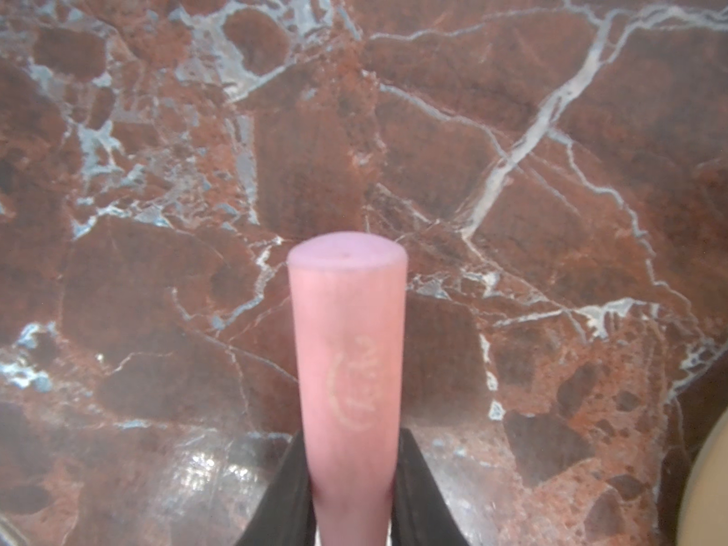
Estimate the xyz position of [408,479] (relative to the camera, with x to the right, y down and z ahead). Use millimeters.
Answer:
(10, 45, 72)

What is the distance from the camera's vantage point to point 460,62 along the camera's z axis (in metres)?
0.10

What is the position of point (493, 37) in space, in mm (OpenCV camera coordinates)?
(40, -69, 97)

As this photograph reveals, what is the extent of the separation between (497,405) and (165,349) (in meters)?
0.11

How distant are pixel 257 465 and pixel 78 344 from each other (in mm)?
65

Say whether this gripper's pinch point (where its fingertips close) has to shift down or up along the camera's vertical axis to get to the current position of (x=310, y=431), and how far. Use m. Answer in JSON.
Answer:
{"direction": "up", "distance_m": 0.018}

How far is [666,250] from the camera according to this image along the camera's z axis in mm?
106

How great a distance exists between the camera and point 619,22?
101mm

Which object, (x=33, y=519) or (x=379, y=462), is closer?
(x=379, y=462)

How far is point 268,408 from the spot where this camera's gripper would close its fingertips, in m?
0.03

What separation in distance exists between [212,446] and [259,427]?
1.6 cm

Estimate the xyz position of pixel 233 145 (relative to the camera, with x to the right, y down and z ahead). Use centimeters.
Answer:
(-4.0, -3.6, 9.2)

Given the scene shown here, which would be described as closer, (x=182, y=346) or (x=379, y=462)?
(x=379, y=462)

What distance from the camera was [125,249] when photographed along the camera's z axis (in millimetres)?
90

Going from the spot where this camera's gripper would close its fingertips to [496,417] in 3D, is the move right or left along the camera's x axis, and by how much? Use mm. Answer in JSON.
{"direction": "right", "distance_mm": 47}

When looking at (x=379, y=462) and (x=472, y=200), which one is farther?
(x=472, y=200)

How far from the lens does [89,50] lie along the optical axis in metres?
0.09

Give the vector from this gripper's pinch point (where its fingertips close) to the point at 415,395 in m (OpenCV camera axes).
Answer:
(0.020, -0.013, 0.005)

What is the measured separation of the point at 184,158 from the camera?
0.297 feet

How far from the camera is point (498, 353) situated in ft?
0.34

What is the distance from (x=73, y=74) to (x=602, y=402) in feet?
0.63

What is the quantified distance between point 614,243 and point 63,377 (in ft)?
0.59

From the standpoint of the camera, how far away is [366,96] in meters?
0.10

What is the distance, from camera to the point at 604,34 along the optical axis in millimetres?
100

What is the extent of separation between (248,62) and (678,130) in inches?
5.50
